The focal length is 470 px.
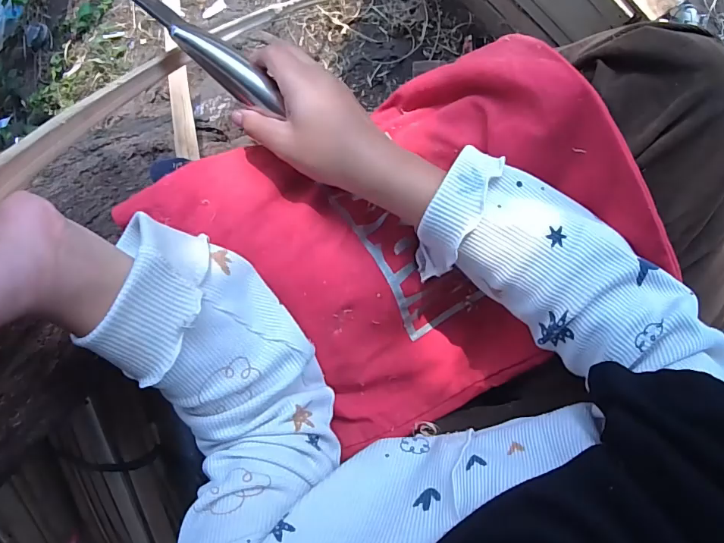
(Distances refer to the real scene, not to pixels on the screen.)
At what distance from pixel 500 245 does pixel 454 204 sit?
1.54 inches

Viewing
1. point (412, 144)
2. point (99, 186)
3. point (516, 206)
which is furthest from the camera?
point (99, 186)

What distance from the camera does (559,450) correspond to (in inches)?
10.04

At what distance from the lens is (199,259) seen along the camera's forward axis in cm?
27.2

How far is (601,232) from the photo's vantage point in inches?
10.71

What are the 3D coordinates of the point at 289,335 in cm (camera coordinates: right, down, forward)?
(-4.9, 4.3, 31.0)

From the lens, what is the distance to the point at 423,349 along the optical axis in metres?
0.387

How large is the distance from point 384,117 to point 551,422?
11.27 inches

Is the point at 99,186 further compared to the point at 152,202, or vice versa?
the point at 99,186

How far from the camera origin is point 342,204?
36.2 cm

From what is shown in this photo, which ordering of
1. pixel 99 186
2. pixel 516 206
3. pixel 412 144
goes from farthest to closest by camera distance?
1. pixel 99 186
2. pixel 412 144
3. pixel 516 206

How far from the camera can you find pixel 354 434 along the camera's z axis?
0.384 m

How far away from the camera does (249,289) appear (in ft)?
1.008

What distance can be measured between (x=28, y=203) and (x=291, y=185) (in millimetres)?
215

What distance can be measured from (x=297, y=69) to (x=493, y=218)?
16.6 centimetres

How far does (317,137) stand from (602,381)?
0.237 m

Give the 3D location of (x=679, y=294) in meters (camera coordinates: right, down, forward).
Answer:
(0.213, 0.012, 0.259)

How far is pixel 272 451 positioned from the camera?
0.297m

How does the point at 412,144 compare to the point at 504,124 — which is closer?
the point at 504,124

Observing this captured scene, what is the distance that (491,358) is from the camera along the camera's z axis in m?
0.379

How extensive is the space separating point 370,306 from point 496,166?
138 millimetres

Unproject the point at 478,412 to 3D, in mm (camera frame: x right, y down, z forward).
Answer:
(103, 121, 383)

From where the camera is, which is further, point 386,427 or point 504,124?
point 386,427
